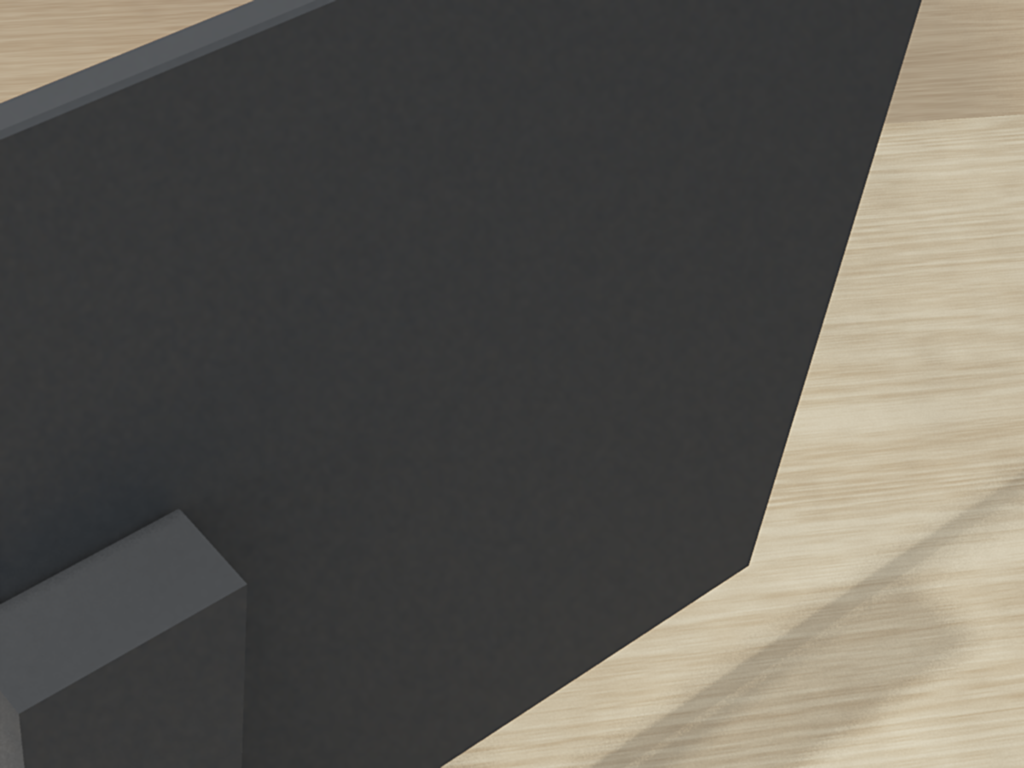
[request] What's the camera's distance to the spot at (518, 720)?
[reply] 775 mm
[request] Give the depth of the spot at (334, 759) relative to the camera.
[reply] 603 mm
[request] Looking at this photo, is the spot at (162, 411) or the spot at (623, 277) farther from where the picture was taken?
[reply] the spot at (623, 277)
[request] how far is it the spot at (162, 411) to the spot at (623, 277)
[reply] 141 mm
[request] how far between the spot at (334, 759) and the spot at (518, 720)
[reply] 181 mm
[request] How far off is the spot at (581, 652) from whoever took this picture?
[reply] 673 mm
[request] How far is the spot at (235, 30) from me, looking through this camera?
[reply] 388 mm
